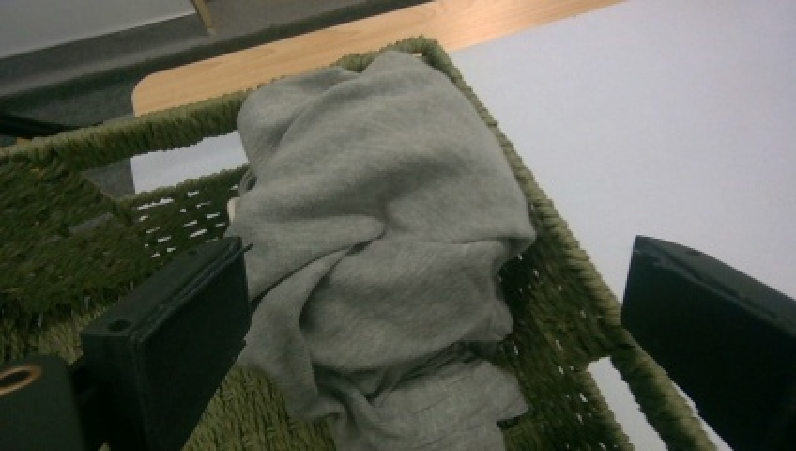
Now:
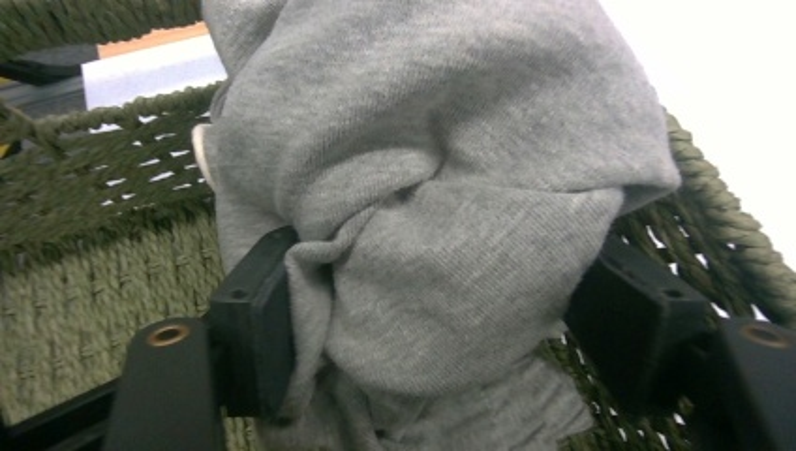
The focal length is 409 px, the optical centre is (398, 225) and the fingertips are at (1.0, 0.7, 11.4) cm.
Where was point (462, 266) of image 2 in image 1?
[400, 288]
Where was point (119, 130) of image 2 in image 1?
[172, 202]
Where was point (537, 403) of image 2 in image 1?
[483, 390]
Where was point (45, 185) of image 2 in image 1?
[115, 244]
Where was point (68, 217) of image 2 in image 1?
[125, 267]
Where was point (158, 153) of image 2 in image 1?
[197, 216]
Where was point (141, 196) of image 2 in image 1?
[181, 249]
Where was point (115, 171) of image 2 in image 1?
[165, 232]
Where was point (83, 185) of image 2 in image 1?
[141, 242]
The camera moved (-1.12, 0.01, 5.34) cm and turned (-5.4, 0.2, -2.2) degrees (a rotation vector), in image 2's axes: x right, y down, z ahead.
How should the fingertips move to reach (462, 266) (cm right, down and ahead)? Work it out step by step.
Same point in image 1: (400, 288)
Lens distortion: small
Without the rotation = (400, 288) rotated by (5.4, -0.2, 2.2) degrees = (397, 249)
Parallax in x = 397 - 462 = -65 px
Pixels from centre = 397 - 398 = -1 px
Depth = (focal length * move right - pixels from centre * move ahead) / parallax = (409 * (-1.12) - (-1) * 5.34) / (-65) = (-458.08 - (-5.34)) / (-65) = -452.74 / (-65) = 7.0 cm
Right of the camera = (x - centre x) * depth / focal length = (462 - 398) * 7.0 / 409 = 1.1 cm
Down from the camera = (y - centre y) * depth / focal length = (266 - 225) * 7.0 / 409 = 0.7 cm
Offset = (right, down, depth) - fingertips = (1.1, 0.7, 7.0) - (1.0, 0.7, 11.4) = (0.1, 0.0, -4.4) cm
Is that point where the fingertips would close? maybe
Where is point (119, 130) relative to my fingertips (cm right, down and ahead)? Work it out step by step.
Same point in image 1: (172, 202)
Lens distortion: small
Without the rotation = (172, 202) rotated by (5.4, -0.2, 2.2) degrees = (169, 154)
Parallax in x = 169 - 119 = 50 px
Pixels from centre = 169 - 398 = -229 px
Depth = (focal length * move right - pixels from centre * move ahead) / parallax = (409 * (-1.12) - (-229) * 5.34) / 50 = (-458.08 - (-1222.86)) / 50 = 764.78 / 50 = 15.3 cm
Right of the camera = (x - centre x) * depth / focal length = (119 - 398) * 15.3 / 409 = -10.4 cm
Down from the camera = (y - centre y) * depth / focal length = (130 - 225) * 15.3 / 409 = -3.6 cm
Offset = (right, down, depth) - fingertips = (-10.4, -3.6, 15.3) - (1.0, 0.7, 11.4) = (-11.4, -4.3, 3.9) cm
Is that point where the fingertips would close? no
